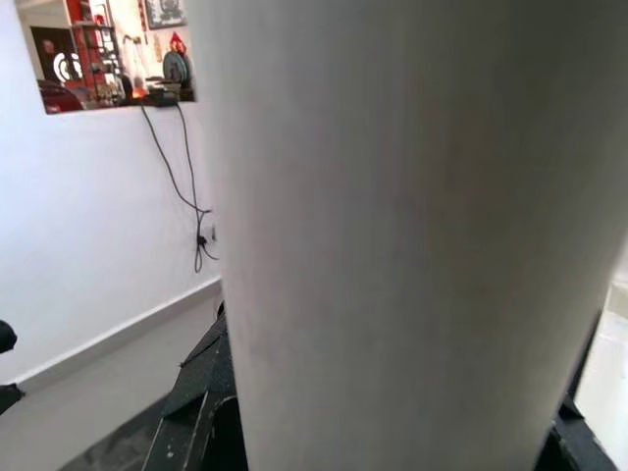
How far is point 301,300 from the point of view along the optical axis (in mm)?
47

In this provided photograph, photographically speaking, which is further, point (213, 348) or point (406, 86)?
point (213, 348)

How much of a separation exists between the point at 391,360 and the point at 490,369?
0.013m

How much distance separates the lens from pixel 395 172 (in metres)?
0.040

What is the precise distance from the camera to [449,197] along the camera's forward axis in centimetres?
4.0

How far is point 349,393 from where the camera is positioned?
0.051 m

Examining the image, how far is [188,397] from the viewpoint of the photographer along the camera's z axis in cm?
6.6

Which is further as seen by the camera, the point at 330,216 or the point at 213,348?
the point at 213,348

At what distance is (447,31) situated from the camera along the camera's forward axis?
0.118 ft

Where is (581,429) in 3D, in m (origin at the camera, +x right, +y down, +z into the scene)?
(0.042, 0.031, 0.063)

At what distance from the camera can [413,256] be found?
43 millimetres

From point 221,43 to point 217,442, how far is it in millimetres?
56

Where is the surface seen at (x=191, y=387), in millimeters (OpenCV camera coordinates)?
(-22, 27, 68)

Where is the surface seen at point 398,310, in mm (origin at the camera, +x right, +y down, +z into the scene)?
(9, 9, 45)

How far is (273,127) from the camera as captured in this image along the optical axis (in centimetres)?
4.0

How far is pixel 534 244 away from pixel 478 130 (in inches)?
0.55

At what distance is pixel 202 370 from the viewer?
0.071 m

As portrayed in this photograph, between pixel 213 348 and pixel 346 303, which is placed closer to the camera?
pixel 346 303

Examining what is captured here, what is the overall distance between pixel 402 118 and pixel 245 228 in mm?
21

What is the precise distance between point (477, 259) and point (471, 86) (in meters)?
0.017
